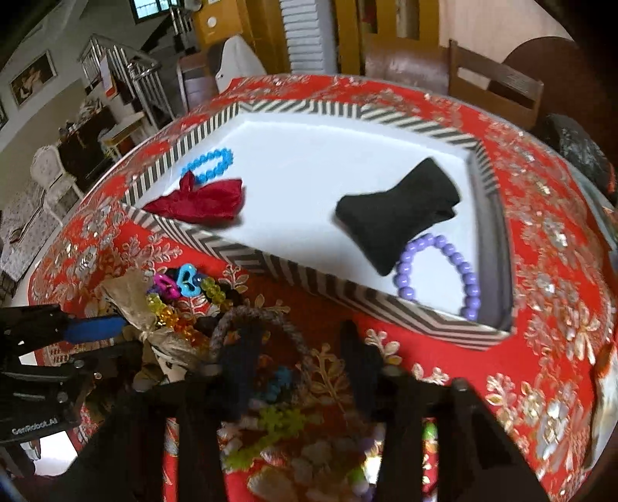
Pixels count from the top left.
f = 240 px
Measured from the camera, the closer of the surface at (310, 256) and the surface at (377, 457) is the surface at (377, 457).
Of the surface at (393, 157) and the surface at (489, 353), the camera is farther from the surface at (393, 157).
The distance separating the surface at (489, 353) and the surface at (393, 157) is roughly 20.4 cm.
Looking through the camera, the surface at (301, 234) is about 17.3 cm away.
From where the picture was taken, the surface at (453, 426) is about 4.7 cm away.
